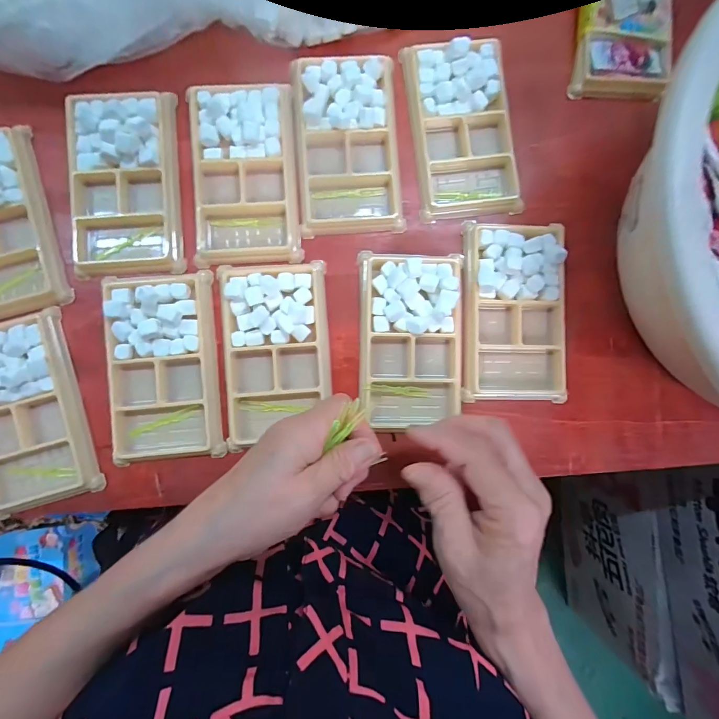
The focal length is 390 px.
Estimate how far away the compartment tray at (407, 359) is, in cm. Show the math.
Opposite edges: (400, 254), (400, 431)
Real size ≈ 13.3 cm
Apparent size = 431 − 254 = 177 px
Depth = focal length × real size ÷ apparent size = 390 × 13.3 ÷ 177 = 29.3 cm
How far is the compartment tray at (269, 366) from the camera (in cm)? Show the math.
Opposite edges: (230, 266), (240, 450)
Real size ≈ 13.6 cm
Apparent size = √((240 − 230)² + (450 − 266)²) = 184 px
Depth = focal length × real size ÷ apparent size = 390 × 13.6 ÷ 184 = 28.8 cm
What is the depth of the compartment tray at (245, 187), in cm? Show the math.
Opposite edges: (238, 85), (249, 264)
Real size ≈ 13.3 cm
Apparent size = √((249 − 238)² + (264 − 85)²) = 179 px
Depth = focal length × real size ÷ apparent size = 390 × 13.3 ÷ 179 = 29.0 cm
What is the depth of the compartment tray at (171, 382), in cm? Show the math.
Opposite edges: (156, 275), (170, 458)
Real size ≈ 13.2 cm
Apparent size = √((170 − 156)² + (458 − 275)²) = 184 px
Depth = focal length × real size ÷ apparent size = 390 × 13.2 ÷ 184 = 28.0 cm
